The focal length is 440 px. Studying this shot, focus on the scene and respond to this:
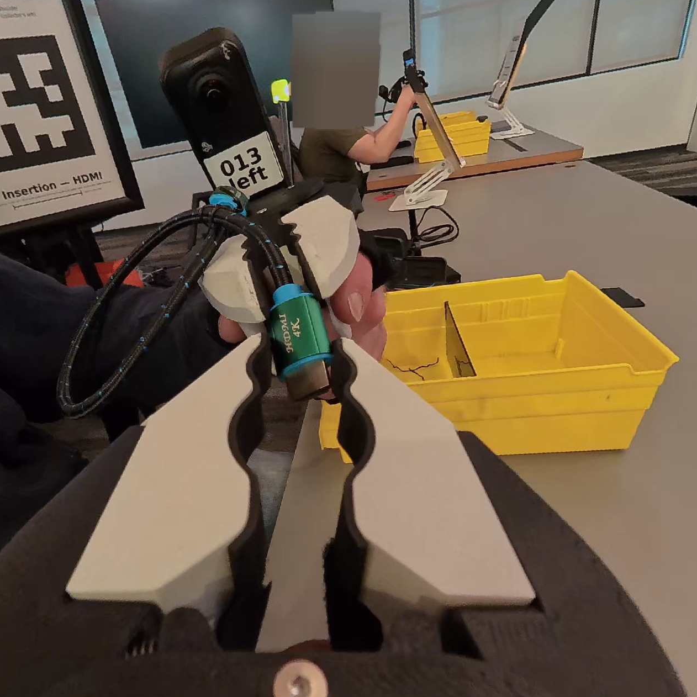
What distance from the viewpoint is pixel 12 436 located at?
296mm

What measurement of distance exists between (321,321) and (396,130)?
1815 mm

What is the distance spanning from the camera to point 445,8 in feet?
13.863

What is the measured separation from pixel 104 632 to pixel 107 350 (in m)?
0.388

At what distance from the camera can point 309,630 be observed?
12.04 inches

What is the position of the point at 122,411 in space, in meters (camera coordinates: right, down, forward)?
(-0.252, 0.070, 0.460)

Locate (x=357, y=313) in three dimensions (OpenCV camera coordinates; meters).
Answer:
(0.002, -0.014, 0.192)

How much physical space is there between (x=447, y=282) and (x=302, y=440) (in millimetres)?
465

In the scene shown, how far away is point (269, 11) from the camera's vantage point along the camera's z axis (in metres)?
3.179

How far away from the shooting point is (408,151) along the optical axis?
236.7cm

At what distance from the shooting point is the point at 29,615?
0.053 metres

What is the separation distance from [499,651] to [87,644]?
0.053 metres

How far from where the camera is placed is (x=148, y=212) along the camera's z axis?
4.739m

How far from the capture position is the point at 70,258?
2.872 meters

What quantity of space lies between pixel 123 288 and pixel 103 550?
414 mm

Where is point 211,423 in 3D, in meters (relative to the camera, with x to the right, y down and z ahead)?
(-0.030, 0.016, 0.091)

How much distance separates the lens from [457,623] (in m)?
0.061
